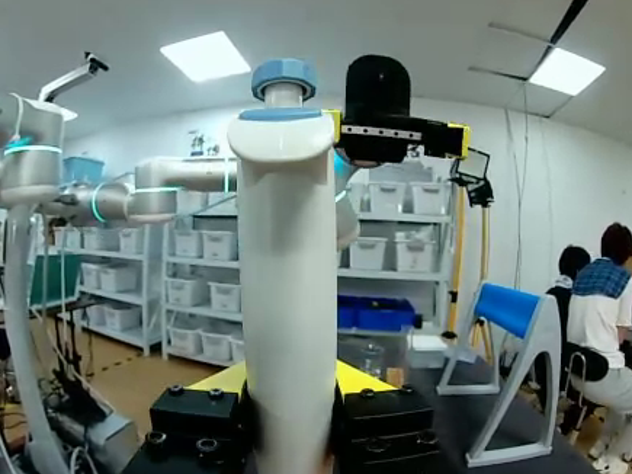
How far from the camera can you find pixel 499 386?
0.581 metres

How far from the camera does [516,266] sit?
244.8cm

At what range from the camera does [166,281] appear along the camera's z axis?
8.020 feet

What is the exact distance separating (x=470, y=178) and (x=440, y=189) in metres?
0.246

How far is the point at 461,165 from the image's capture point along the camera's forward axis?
187.1 cm

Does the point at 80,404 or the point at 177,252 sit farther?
the point at 177,252

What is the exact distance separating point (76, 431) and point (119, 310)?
2.218m

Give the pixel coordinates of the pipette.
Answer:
(289,348)

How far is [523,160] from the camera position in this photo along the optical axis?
249.4 centimetres

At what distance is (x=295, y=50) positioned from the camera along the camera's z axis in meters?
2.142

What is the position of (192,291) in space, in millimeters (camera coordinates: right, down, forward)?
(-1039, 455, 2414)

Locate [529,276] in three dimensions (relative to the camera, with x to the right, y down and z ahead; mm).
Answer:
(2073, 352, 2424)

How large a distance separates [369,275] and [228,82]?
2189mm

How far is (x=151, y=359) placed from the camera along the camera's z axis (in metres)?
2.343

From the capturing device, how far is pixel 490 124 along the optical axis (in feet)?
8.465

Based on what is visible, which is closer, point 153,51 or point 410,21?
point 410,21

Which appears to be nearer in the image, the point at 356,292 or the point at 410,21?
the point at 410,21

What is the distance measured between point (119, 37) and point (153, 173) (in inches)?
79.31
